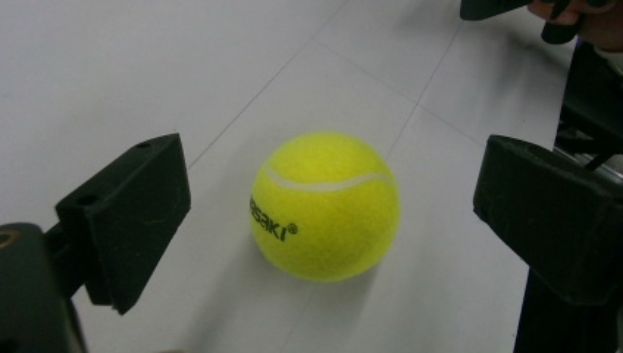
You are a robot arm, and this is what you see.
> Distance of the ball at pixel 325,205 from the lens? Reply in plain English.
About 116 millimetres from the camera.
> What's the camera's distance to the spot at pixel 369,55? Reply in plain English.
That's 251 millimetres.
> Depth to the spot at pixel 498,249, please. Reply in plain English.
I'd estimate 200 millimetres.
